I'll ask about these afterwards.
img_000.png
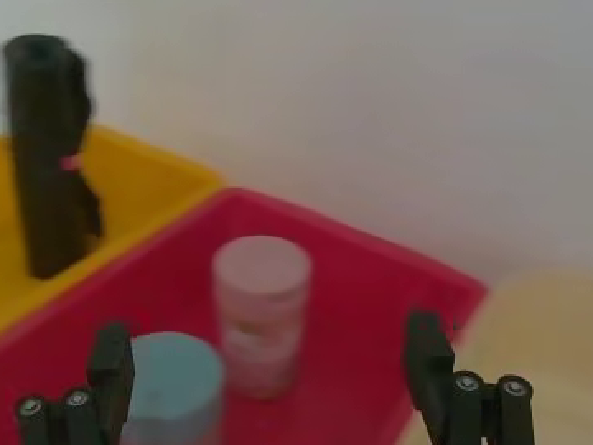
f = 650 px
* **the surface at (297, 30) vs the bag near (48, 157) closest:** the bag near (48, 157)
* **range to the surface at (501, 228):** 43.5 centimetres
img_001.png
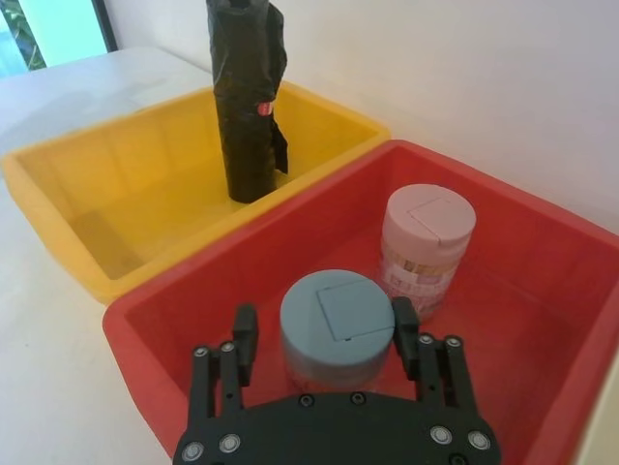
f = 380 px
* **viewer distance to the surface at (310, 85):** 44.1 centimetres
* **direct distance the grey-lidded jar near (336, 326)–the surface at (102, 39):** 82.0 centimetres
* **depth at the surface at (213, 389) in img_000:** 26.3 centimetres
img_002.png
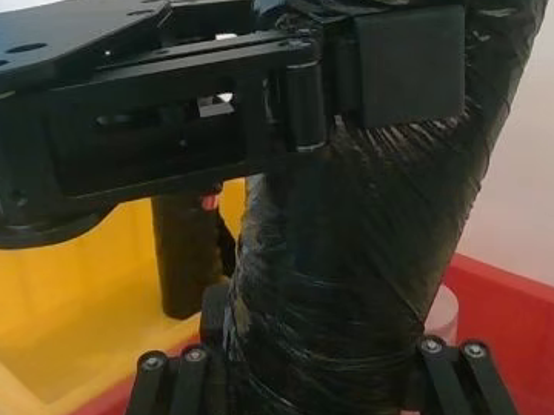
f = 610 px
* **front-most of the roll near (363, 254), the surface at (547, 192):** the roll near (363, 254)
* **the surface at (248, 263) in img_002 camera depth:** 13.7 centimetres
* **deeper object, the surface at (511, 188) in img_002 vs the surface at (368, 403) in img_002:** the surface at (511, 188) in img_002
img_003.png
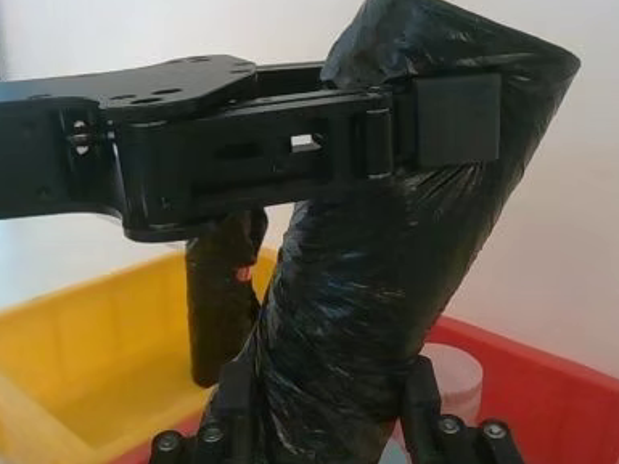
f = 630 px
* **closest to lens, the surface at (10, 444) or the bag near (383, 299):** the bag near (383, 299)
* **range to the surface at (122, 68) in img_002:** 8.9 centimetres
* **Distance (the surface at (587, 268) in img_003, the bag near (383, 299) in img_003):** 32.8 centimetres
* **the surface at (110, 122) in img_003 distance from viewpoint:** 11.5 centimetres
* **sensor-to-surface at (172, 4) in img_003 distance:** 62.1 centimetres
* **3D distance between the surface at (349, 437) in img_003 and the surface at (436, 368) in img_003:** 18.0 centimetres
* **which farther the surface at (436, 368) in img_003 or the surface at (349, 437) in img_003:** the surface at (436, 368) in img_003
